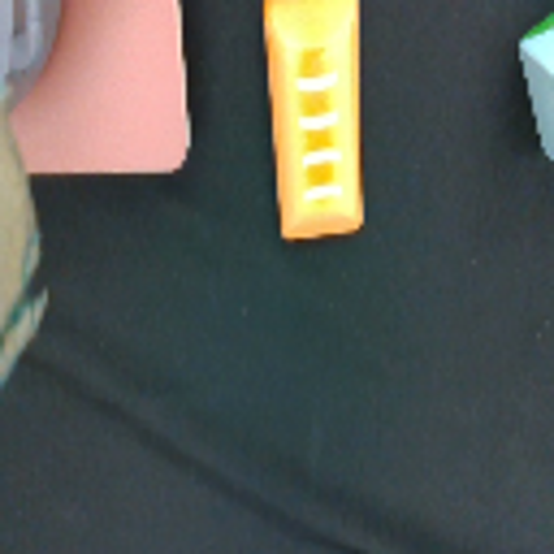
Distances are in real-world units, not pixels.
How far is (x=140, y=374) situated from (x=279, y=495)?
0.126m

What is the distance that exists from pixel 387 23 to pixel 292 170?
8.2cm

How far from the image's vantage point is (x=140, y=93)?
0.891ft

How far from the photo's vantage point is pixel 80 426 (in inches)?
14.77

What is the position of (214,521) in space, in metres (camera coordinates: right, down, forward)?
(-0.048, 0.138, 0.407)

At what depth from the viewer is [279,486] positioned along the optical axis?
399 mm

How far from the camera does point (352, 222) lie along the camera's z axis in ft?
1.024

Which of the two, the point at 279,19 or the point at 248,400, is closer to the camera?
the point at 279,19

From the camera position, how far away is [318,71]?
27.5cm

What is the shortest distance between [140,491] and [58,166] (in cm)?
19.9

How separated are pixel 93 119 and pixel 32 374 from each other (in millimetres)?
156

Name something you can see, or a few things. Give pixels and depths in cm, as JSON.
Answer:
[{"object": "pinkish board", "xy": [110, 88], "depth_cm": 27.0}, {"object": "bread", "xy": [318, 119], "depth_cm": 28.3}]

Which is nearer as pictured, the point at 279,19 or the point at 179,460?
the point at 279,19

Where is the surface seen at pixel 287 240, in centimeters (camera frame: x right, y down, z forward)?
(0.7, -2.0, 33.7)

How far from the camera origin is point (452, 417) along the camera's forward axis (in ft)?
1.263

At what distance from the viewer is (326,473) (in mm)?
397

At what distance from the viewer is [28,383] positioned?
362 millimetres
